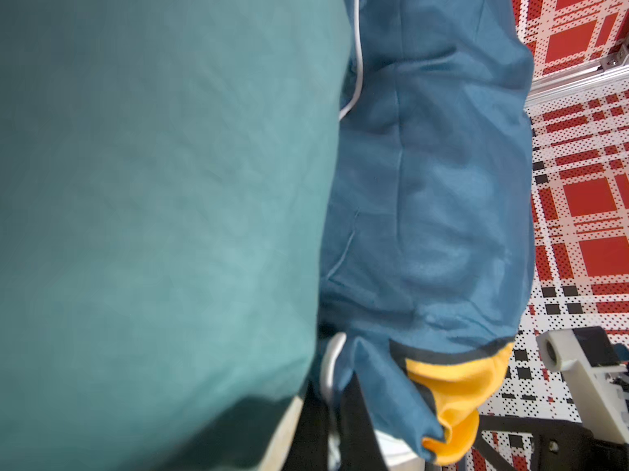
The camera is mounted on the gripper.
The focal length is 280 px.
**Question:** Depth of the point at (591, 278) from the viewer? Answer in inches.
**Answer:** 19.1 in

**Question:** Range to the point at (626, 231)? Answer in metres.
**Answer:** 0.473 m

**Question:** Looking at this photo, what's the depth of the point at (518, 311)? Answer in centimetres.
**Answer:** 13.4 cm

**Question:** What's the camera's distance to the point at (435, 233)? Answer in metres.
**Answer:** 0.110 m

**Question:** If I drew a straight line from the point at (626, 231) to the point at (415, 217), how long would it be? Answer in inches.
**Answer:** 25.0 in

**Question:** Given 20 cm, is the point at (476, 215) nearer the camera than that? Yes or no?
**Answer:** Yes

